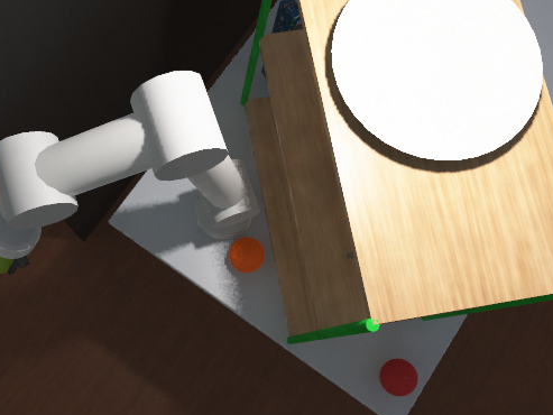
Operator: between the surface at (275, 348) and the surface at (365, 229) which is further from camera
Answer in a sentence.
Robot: The surface at (275, 348) is the more distant one.
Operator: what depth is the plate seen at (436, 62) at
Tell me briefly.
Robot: Somewhere near 0.755 meters.
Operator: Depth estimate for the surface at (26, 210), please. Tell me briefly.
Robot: Roughly 0.691 meters from the viewpoint.
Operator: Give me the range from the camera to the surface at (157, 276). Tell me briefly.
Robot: Maybe 2.016 meters.
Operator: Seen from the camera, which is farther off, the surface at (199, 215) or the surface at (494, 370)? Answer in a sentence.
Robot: The surface at (494, 370) is farther.
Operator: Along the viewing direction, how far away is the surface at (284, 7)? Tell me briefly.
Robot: Close to 1.056 meters.
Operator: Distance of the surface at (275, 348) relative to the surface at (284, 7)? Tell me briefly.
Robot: Around 1.257 meters.
